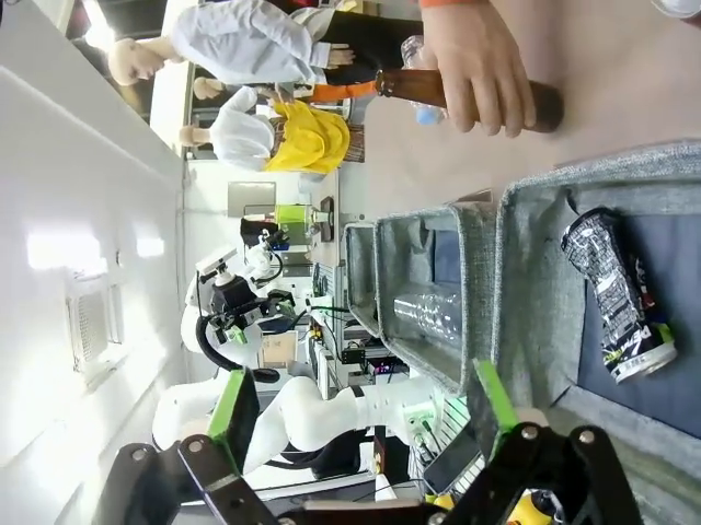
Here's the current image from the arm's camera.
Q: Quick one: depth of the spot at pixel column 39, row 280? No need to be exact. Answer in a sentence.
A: The depth at the spot at pixel column 39, row 280 is 1.8 m.
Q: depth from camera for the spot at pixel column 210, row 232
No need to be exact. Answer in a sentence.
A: The depth of the spot at pixel column 210, row 232 is 5.2 m.
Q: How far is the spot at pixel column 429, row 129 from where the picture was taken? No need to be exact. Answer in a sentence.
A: Seen from the camera, the spot at pixel column 429, row 129 lies at a depth of 0.7 m.
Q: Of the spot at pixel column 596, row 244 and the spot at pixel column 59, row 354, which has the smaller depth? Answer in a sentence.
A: Comparing the spot at pixel column 596, row 244 with the spot at pixel column 59, row 354, the nearer to the camera is the spot at pixel column 596, row 244.
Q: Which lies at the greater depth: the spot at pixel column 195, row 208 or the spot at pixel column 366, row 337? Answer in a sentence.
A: Given the spot at pixel column 195, row 208 and the spot at pixel column 366, row 337, the farther one from the lens is the spot at pixel column 195, row 208.
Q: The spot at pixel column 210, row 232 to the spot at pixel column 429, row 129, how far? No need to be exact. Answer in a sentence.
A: The estimated distance from the spot at pixel column 429, row 129 to the spot at pixel column 210, row 232 is 5.0 m.
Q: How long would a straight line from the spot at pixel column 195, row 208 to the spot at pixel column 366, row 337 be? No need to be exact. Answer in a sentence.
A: The spot at pixel column 195, row 208 and the spot at pixel column 366, row 337 are 3.7 m apart.
